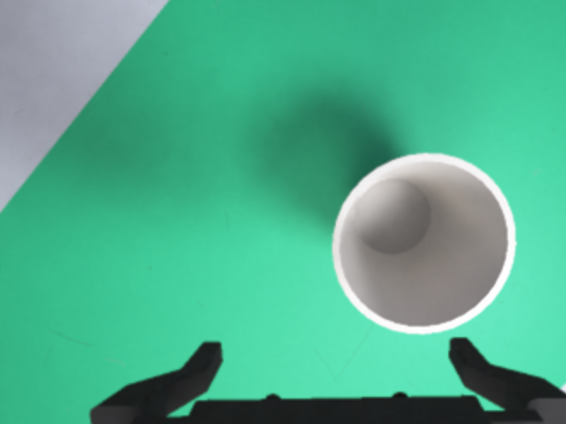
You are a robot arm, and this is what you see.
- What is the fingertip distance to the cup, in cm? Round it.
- 14 cm
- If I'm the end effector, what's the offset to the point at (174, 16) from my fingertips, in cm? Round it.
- 10 cm to the left / 15 cm up / 14 cm forward
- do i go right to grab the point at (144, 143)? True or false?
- false
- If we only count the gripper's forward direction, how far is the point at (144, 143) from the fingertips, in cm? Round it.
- 14 cm
